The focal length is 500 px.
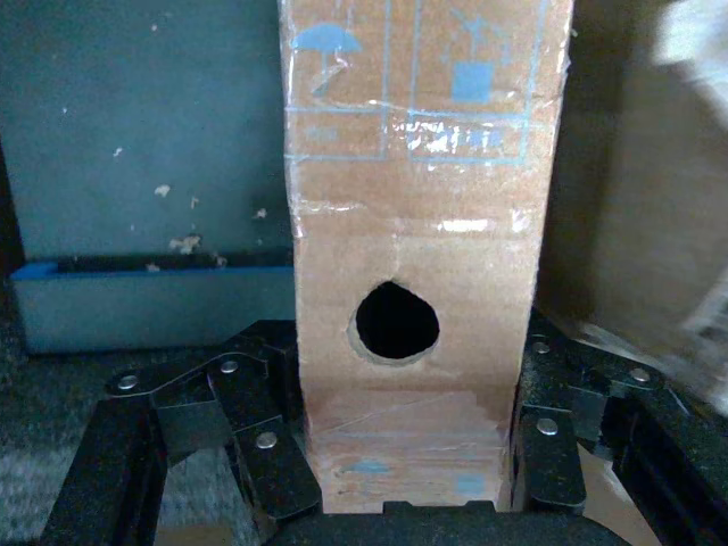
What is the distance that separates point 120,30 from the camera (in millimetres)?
206

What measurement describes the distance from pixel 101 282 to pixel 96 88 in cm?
8.3

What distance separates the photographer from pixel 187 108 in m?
0.21

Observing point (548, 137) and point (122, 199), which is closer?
point (548, 137)

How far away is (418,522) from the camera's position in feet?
0.23

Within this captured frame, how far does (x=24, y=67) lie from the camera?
0.21 metres

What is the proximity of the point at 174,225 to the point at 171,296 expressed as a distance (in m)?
0.03

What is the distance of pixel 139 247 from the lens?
230 millimetres

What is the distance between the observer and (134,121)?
8.51 inches

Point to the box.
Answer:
(416,226)

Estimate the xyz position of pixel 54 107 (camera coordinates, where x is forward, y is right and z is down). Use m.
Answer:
(0.214, -0.131, -0.070)

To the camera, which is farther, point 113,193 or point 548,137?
point 113,193

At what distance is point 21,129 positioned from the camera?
0.707 feet

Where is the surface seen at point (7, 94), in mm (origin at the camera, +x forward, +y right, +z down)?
(212, -149, -75)

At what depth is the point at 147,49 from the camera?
208 millimetres

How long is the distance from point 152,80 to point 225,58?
0.105 feet

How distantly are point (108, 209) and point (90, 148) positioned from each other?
2.7 cm
